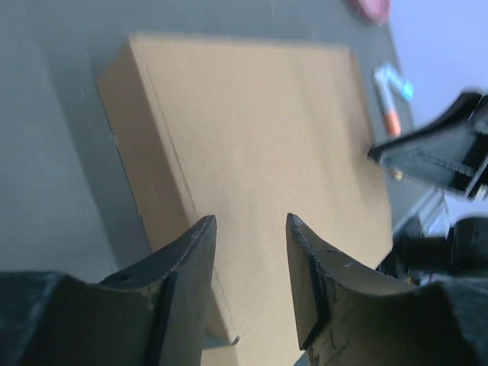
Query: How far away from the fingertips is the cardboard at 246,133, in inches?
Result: About 2.9 inches
